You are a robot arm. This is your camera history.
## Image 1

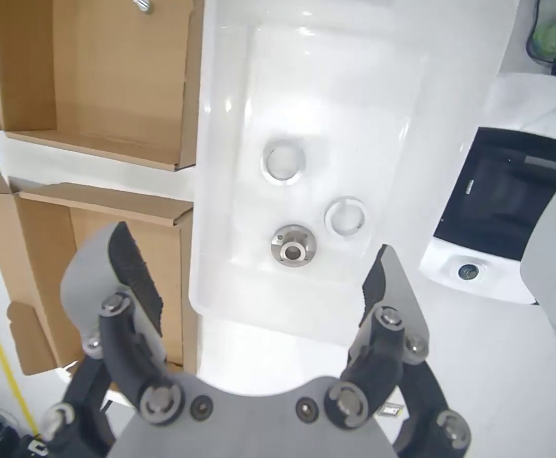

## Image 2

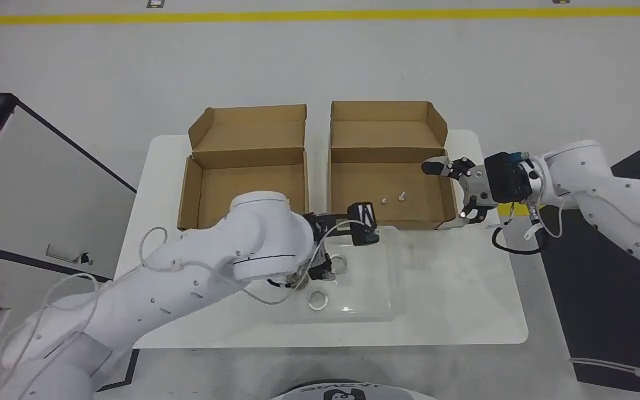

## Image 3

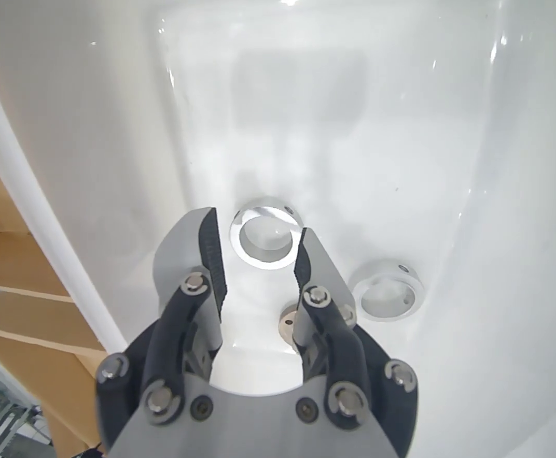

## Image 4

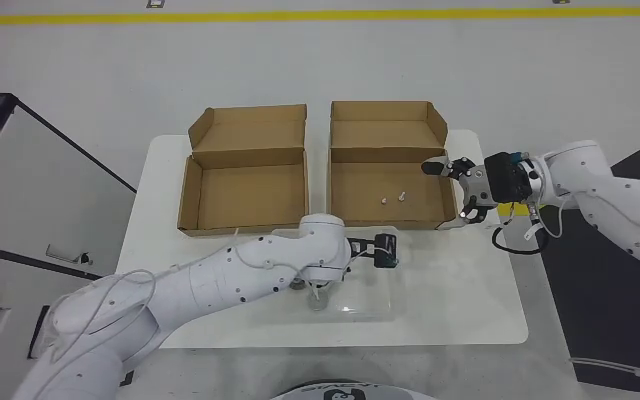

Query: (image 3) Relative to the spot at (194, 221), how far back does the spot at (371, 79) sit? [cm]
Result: 2.3 cm
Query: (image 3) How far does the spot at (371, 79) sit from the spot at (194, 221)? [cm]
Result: 11.4 cm
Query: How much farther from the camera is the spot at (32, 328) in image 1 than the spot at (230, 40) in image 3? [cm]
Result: 29.7 cm
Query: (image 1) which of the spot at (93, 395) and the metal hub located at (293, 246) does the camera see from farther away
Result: The metal hub located at (293, 246)
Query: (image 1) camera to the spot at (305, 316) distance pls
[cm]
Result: 28.0 cm
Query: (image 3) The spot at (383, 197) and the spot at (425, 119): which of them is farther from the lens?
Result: The spot at (383, 197)
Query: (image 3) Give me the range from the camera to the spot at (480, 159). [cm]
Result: 14.2 cm
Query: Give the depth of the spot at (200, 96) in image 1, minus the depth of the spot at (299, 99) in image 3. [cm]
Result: 4.4 cm
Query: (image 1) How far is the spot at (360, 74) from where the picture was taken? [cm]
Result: 25.0 cm
